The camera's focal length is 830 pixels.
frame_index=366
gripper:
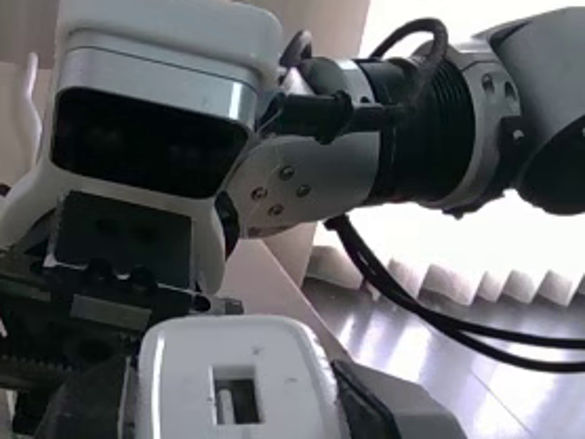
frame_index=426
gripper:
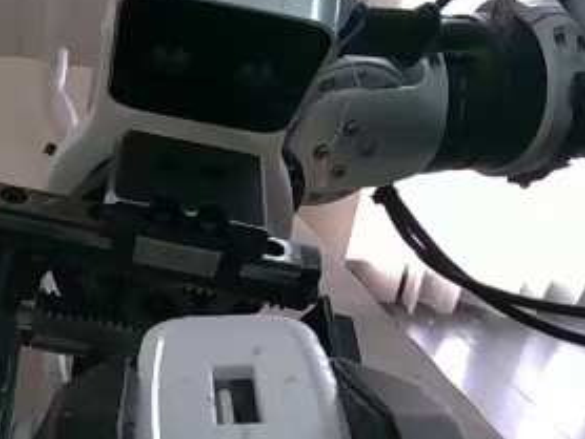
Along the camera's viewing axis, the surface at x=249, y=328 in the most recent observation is 101 mm out.
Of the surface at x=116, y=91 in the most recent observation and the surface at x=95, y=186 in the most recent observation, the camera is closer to the surface at x=116, y=91 in the most recent observation.
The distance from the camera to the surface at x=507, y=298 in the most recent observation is 387 mm.
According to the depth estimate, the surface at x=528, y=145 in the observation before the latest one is 332 mm from the camera.
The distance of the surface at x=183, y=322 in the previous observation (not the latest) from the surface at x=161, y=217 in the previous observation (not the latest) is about 113 mm.
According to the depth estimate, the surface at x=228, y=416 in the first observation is 87 mm from the camera.
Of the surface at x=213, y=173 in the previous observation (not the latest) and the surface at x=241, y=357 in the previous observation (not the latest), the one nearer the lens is the surface at x=241, y=357 in the previous observation (not the latest).
